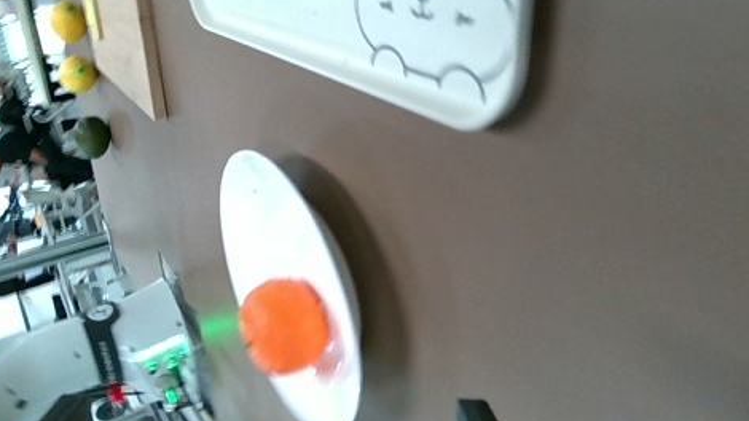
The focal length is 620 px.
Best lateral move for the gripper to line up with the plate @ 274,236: left.
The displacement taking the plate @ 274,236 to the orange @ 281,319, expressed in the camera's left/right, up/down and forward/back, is 1 centimeter to the right, 5 centimeters down and 7 centimeters back.
